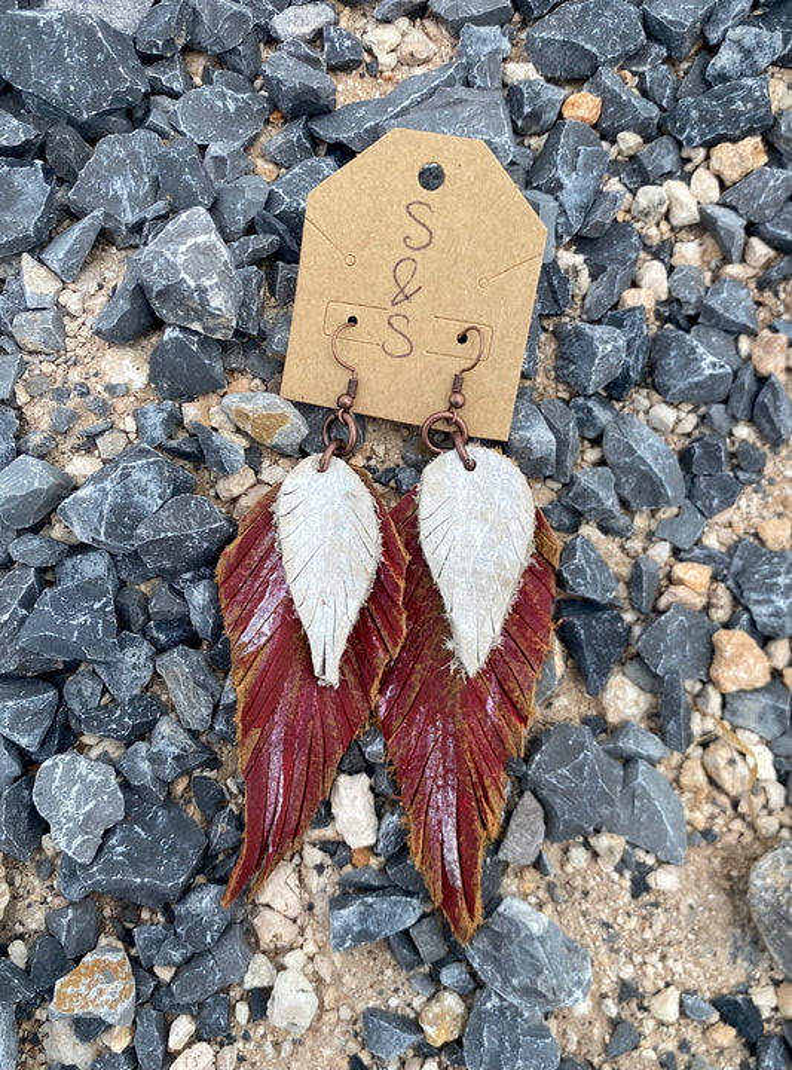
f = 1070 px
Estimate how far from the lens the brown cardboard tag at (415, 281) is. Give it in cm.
About 24.0 cm
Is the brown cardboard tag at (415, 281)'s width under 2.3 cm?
Nope
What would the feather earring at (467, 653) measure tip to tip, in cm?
About 13.1 cm
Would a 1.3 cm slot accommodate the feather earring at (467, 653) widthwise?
Nope
